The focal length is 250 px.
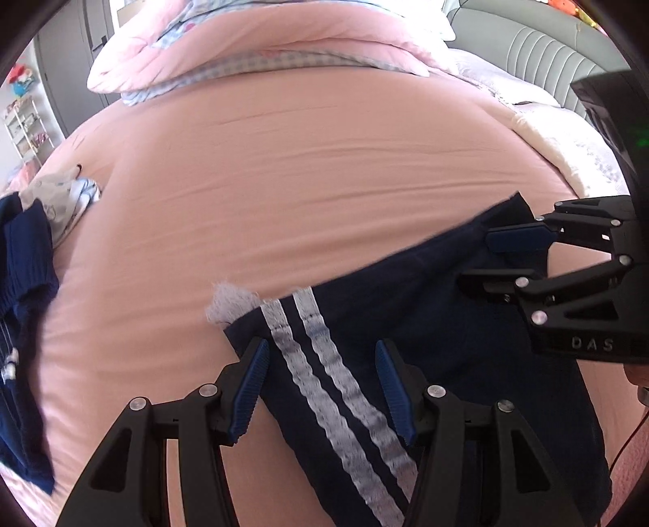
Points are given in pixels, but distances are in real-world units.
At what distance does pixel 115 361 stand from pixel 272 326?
0.356 feet

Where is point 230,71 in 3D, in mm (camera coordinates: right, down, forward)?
(-197, -437, 383)

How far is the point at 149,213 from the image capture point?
0.574 feet

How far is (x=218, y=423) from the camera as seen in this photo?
0.062 m

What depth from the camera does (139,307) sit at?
13.1cm

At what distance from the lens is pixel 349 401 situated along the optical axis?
10.6cm

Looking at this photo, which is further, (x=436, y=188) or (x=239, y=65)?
(x=239, y=65)

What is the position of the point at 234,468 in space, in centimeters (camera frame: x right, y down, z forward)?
(-4.2, 9.2, 9.0)

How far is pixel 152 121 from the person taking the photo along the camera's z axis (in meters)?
0.298

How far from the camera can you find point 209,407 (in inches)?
2.57

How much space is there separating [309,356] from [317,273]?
0.158ft

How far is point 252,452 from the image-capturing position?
96mm

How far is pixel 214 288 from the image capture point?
139mm

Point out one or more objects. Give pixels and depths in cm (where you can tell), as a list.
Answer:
- bed (324,161): 20.1 cm
- pink quilt (264,44)
- grey headboard (539,48)

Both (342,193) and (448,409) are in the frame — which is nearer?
(448,409)

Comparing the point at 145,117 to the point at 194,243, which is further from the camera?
the point at 145,117

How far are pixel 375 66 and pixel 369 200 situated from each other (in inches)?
17.98

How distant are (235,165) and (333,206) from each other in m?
0.104
